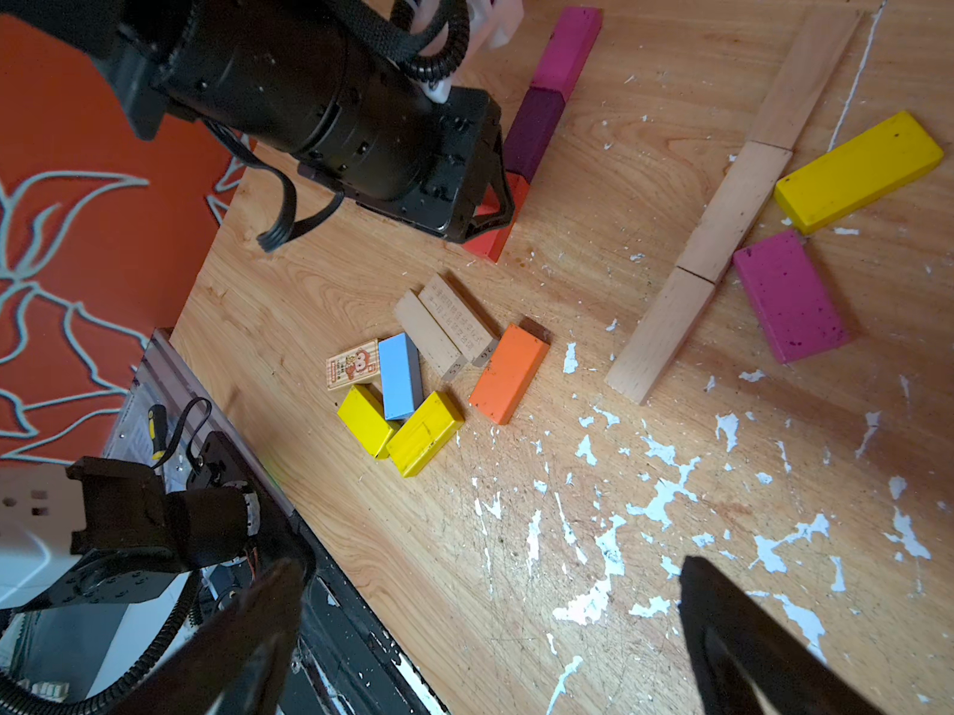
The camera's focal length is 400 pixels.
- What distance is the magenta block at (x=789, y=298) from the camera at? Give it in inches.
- 8.2 inches.
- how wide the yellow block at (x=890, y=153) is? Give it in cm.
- 3.1 centimetres.
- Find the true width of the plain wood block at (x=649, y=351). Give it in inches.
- 1.0 inches.
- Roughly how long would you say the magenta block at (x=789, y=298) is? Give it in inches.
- 2.4 inches.
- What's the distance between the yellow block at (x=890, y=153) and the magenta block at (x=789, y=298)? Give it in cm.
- 7.9 centimetres.
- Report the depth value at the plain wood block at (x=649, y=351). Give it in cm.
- 23.4 centimetres.
